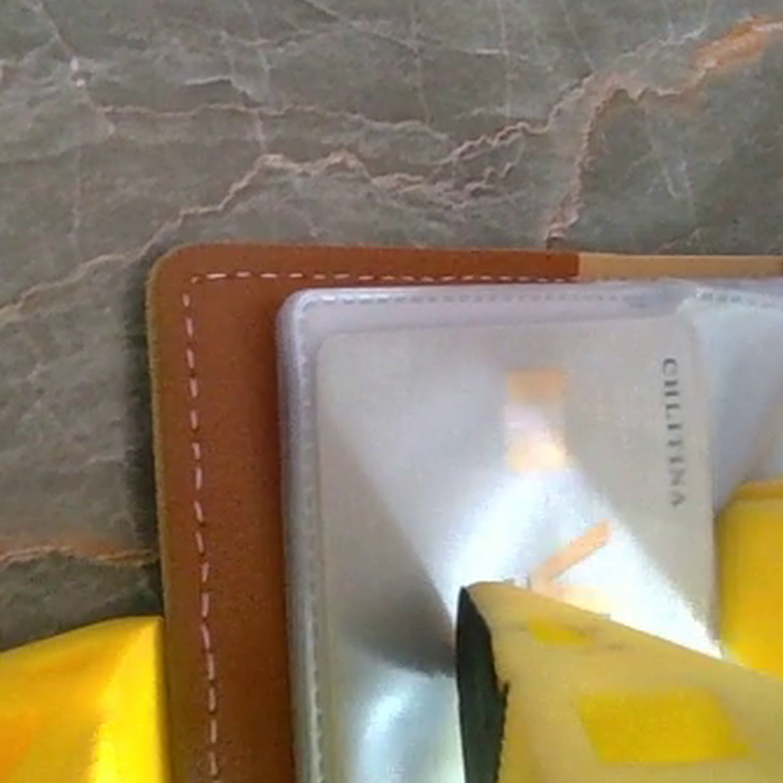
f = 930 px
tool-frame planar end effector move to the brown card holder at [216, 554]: 1.0 cm left / 0.9 cm up
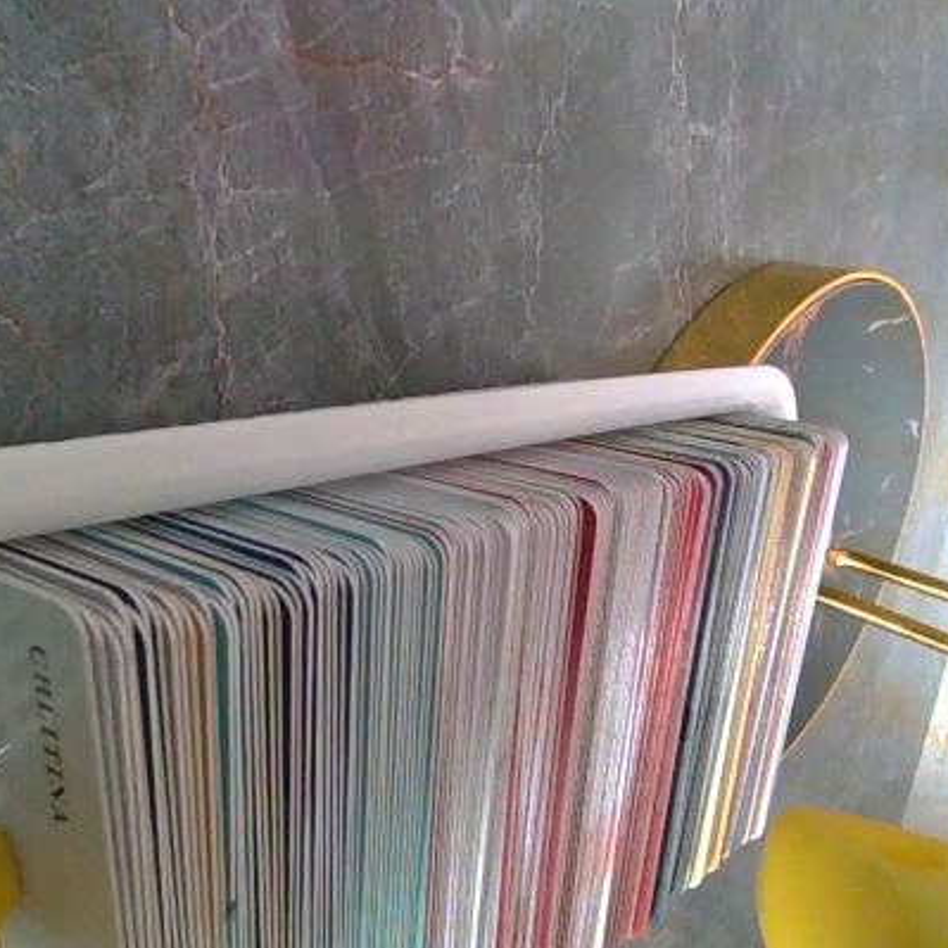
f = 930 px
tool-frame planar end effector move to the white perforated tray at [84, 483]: 2.6 cm left / 3.8 cm up
